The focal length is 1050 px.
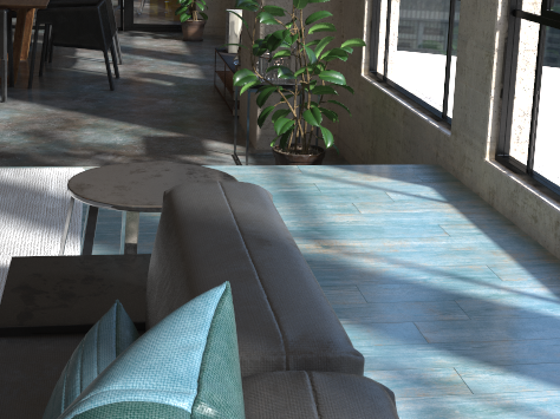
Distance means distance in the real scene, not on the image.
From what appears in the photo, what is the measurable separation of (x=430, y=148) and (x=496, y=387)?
2594 millimetres

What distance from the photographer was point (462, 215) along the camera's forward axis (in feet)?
14.0

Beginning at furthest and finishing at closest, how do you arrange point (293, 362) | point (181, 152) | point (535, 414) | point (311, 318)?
point (181, 152) > point (535, 414) > point (311, 318) > point (293, 362)

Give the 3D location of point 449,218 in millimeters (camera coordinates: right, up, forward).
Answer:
(684, -37, 4222)

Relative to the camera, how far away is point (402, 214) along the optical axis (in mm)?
4264

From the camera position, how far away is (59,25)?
8993 millimetres

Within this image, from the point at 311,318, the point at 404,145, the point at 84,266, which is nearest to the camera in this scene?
the point at 311,318

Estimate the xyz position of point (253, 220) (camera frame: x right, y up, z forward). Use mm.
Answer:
(-45, -17, 1774)

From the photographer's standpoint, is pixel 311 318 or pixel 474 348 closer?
pixel 311 318

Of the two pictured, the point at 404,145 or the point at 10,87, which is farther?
the point at 10,87

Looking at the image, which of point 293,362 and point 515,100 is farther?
point 515,100

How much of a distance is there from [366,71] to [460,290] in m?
3.38

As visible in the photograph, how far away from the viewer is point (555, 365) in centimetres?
291

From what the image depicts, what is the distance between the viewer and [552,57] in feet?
13.0

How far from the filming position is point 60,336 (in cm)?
208

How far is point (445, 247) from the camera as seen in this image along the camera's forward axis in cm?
387

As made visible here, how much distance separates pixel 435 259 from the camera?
12.3ft

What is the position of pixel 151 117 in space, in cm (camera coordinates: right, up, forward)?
(-100, 72, 816)

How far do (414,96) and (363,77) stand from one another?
2.90ft

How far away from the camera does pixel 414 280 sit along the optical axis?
352 cm

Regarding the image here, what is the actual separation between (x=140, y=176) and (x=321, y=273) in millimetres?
944

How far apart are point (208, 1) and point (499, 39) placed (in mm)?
9183

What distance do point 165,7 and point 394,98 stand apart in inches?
314
